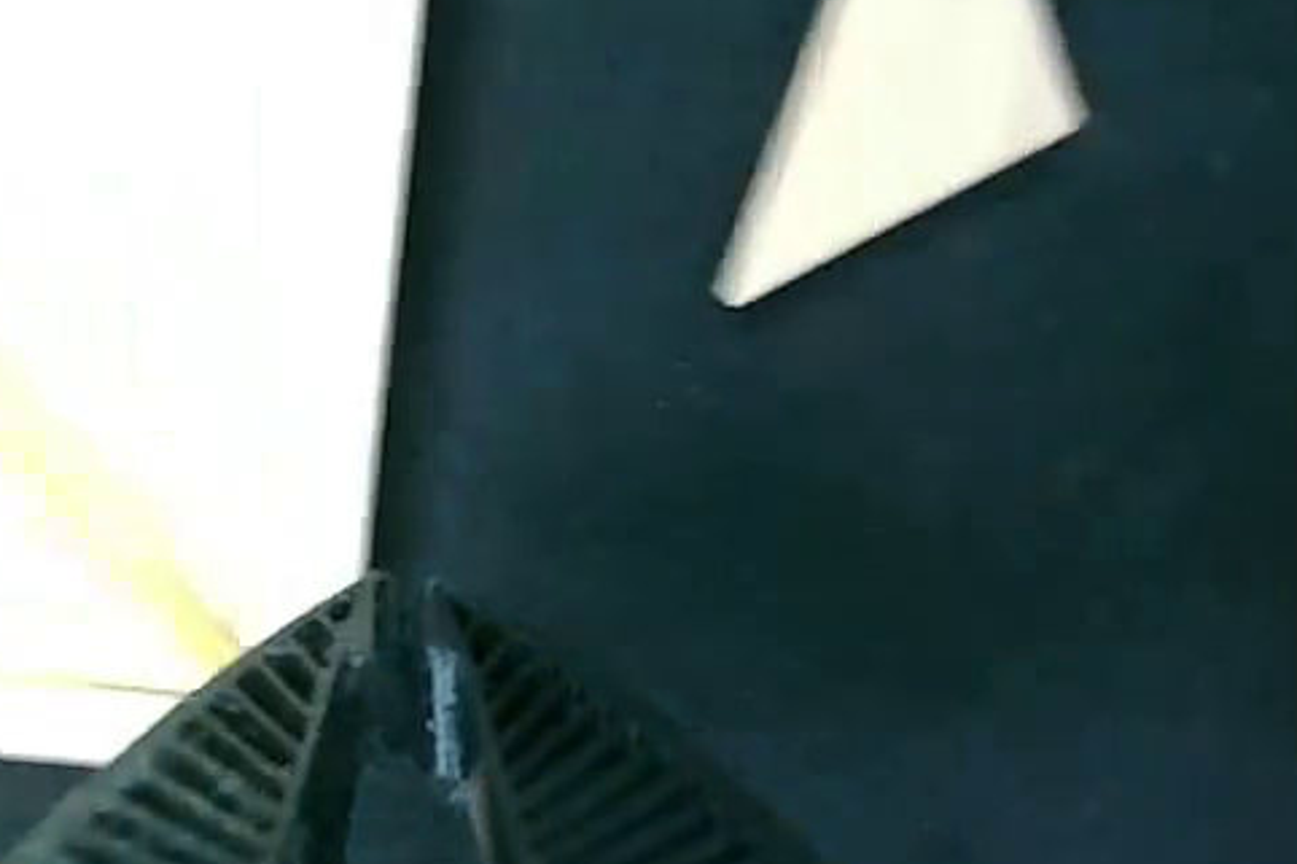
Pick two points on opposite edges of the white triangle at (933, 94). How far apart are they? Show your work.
Actual span ≈ 2.5 cm
Opposite edges: (806, 46), (1055, 141)
Apparent span = √((1055 - 806)² + (141 - 46)²) = 267 px
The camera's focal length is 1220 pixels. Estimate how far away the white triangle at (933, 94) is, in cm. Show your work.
Distance from the camera = focal length · actual span / apparent span = 1220 · 2.5 / 267 = 11.4 cm
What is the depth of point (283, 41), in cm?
11.7
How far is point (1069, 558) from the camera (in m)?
0.140
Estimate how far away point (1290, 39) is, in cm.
11.8
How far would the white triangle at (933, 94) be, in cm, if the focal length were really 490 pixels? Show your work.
Distance from the camera = focal length · actual span / apparent span = 490 · 2.5 / 267 = 4.6 cm
